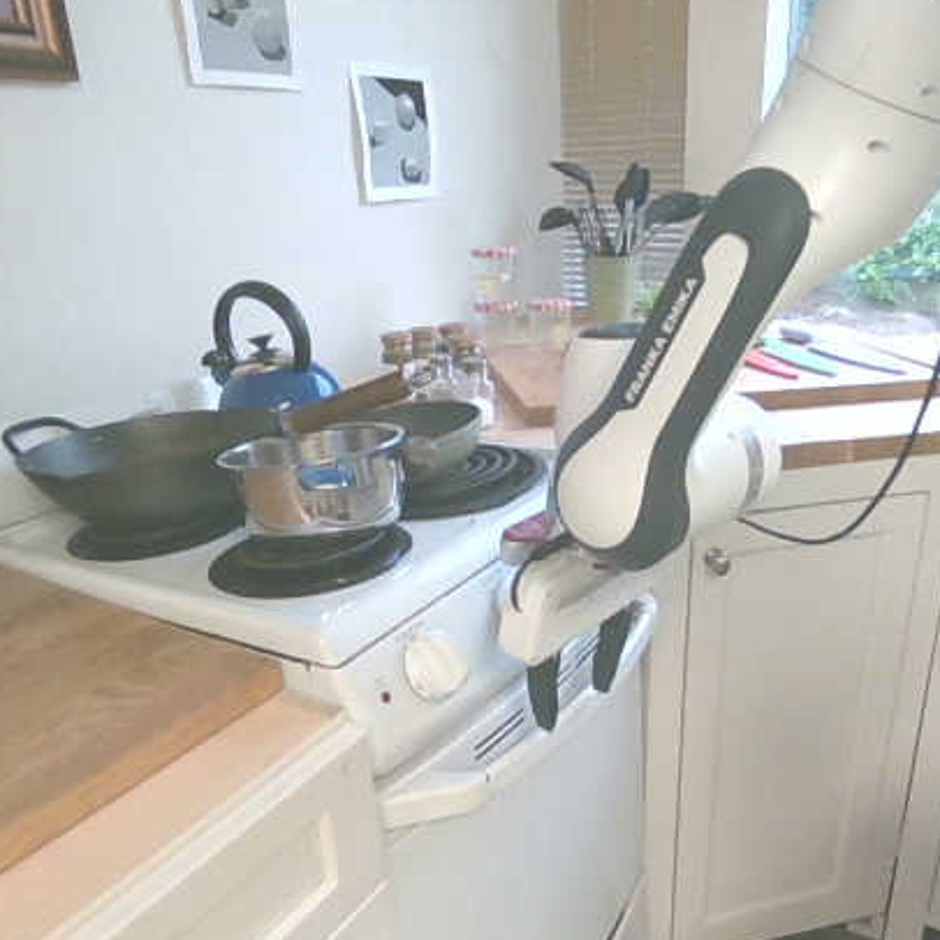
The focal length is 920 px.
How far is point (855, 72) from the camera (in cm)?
47.0
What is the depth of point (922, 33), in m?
0.449
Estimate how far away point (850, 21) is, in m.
0.466
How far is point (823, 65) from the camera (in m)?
0.482
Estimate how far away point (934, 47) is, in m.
0.451
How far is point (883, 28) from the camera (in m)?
0.456
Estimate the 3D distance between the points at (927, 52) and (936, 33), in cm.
0.8
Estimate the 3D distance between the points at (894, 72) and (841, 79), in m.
0.026
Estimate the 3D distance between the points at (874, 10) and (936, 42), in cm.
3.5
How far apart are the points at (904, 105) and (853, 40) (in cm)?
4.2
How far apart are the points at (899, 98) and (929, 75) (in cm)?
1.6
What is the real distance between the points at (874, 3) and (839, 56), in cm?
2.7
